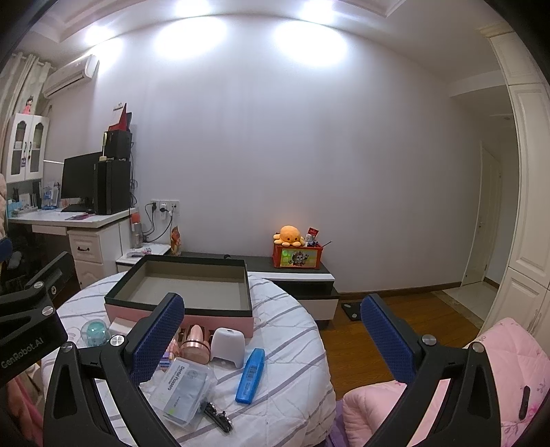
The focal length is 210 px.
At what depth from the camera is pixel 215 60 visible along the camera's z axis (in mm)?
1209

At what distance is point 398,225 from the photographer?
1.725 meters

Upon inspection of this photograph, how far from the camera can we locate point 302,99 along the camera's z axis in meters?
1.373

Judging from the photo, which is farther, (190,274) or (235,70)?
(235,70)

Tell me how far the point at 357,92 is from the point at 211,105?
3.958 feet

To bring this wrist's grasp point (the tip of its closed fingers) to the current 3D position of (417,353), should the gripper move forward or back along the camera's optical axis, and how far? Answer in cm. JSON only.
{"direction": "back", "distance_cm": 7.4}

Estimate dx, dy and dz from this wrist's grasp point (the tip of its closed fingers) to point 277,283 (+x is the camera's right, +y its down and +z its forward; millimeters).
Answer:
(38, 259, 1174)

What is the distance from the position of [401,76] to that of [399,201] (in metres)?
1.326

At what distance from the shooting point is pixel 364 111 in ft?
4.710

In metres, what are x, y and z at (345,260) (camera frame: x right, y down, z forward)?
(0.643, 0.210, 1.742)

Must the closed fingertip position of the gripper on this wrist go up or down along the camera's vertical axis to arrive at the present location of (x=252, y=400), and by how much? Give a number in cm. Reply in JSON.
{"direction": "down", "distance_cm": 17.7}

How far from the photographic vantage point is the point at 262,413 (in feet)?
0.633

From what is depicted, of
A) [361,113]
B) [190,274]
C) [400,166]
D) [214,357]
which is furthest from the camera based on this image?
[400,166]

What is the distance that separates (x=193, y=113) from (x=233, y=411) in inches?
66.00

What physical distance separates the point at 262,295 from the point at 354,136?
154.4 centimetres

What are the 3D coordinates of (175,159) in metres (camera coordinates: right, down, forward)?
(-0.709, -0.562, 1.387)

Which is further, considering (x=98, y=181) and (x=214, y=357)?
(x=98, y=181)

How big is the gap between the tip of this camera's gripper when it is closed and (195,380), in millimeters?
176

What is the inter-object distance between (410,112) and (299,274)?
72.77 inches

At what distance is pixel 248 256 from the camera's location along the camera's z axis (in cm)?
159.9

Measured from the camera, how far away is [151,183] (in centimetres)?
140.6

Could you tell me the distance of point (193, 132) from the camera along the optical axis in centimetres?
135.6

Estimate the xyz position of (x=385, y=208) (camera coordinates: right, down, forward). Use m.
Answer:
(1.011, -0.239, 1.670)

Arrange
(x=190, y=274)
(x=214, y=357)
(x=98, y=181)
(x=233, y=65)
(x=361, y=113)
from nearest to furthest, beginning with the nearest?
(x=214, y=357) < (x=190, y=274) < (x=98, y=181) < (x=233, y=65) < (x=361, y=113)

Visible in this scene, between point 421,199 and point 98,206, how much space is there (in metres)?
2.720

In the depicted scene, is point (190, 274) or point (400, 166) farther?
point (400, 166)

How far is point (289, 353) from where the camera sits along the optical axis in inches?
12.22
